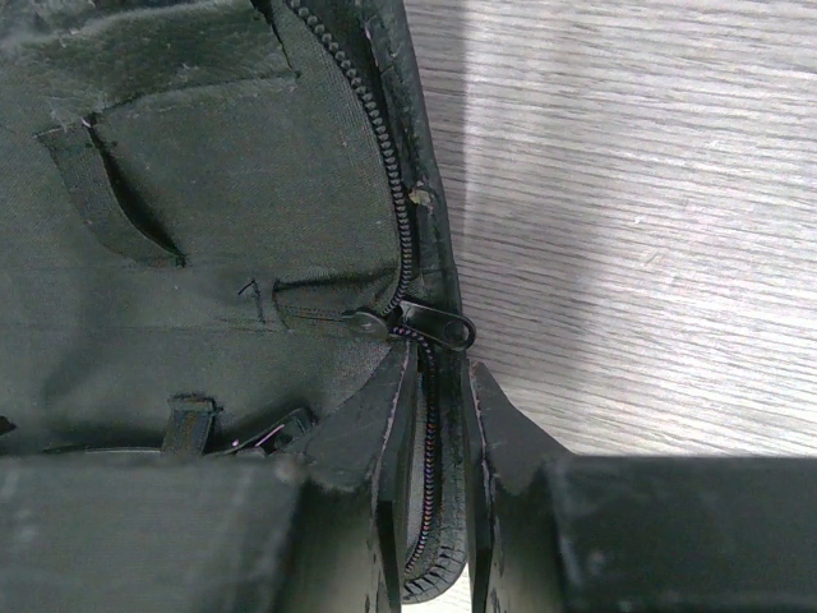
Measured at the fingertips, my distance to the black zippered pouch at (181, 230) is 8 cm.
